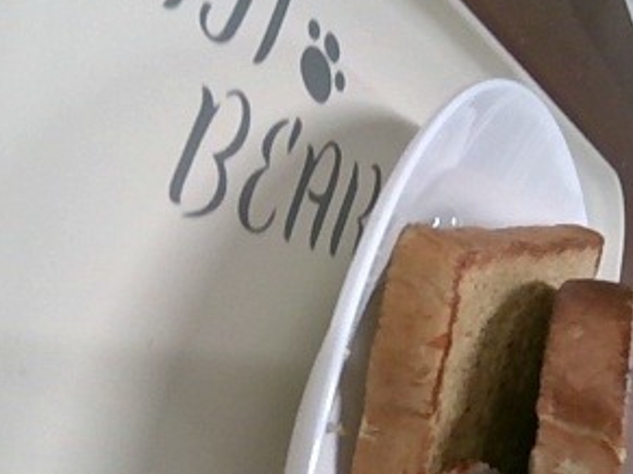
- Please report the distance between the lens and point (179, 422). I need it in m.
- Approximately 0.179 metres
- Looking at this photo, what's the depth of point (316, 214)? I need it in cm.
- Approximately 21.9 centimetres
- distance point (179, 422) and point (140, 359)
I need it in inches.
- Approximately 0.7 inches
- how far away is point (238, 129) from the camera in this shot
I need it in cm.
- Approximately 19.2 centimetres
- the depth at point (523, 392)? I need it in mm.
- Approximately 210 millimetres
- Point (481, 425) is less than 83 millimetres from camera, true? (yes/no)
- No
